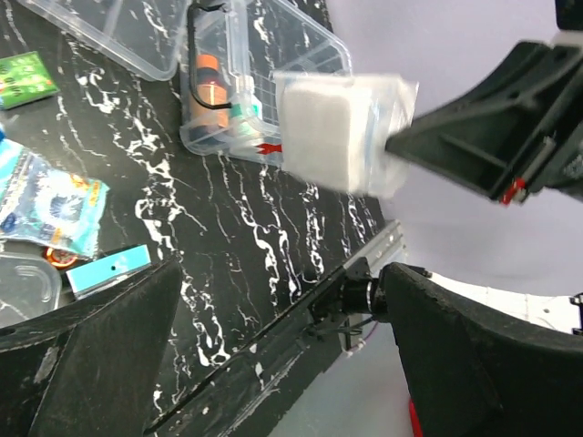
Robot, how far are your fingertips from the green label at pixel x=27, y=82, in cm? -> Distance is 28.3 centimeters.
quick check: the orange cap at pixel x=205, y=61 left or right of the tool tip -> Left.
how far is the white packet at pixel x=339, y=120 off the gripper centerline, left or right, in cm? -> It comes to 3.8 centimeters to the right.
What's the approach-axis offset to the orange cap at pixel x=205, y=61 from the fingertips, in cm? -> That'd be 32.3 centimeters.
